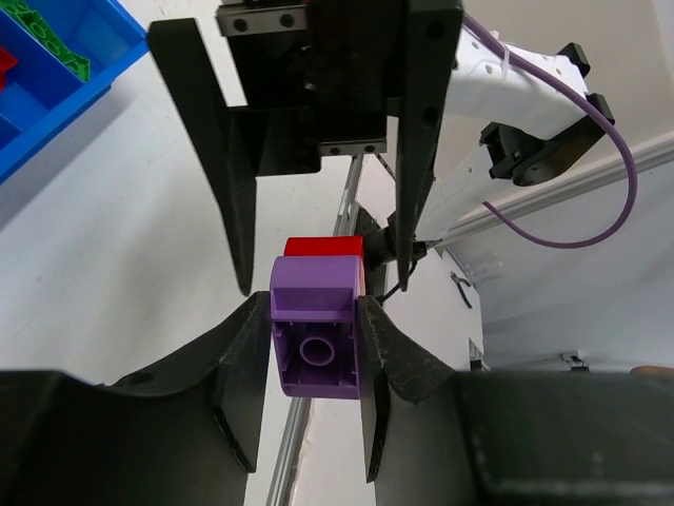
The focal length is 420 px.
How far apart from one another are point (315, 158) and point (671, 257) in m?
1.274

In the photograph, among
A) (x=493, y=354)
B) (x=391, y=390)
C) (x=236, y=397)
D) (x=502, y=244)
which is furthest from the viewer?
(x=493, y=354)

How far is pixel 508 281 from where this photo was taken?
4.133ft

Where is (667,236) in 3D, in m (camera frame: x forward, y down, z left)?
(1.050, -0.053, -0.868)

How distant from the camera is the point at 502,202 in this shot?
99.9cm

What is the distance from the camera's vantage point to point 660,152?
80.9 cm

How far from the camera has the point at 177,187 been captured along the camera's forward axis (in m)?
0.486

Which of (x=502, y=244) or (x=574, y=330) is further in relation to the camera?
(x=574, y=330)

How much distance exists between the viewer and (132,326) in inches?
15.27

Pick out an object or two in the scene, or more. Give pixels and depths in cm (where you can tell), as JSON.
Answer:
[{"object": "purple lego", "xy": [314, 343], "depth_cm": 16.3}, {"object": "red lego", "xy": [324, 247], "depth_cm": 16.9}, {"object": "green lego", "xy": [47, 39]}]

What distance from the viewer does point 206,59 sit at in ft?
0.540

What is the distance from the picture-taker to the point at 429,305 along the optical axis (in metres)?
0.934

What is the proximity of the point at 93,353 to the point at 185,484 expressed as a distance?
0.339 metres

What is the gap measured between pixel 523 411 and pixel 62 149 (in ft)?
1.526

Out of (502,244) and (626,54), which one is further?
(502,244)

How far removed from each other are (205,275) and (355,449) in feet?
1.050

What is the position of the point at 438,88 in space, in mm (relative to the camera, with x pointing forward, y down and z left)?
(168, -69, -45)

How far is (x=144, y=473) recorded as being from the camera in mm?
56
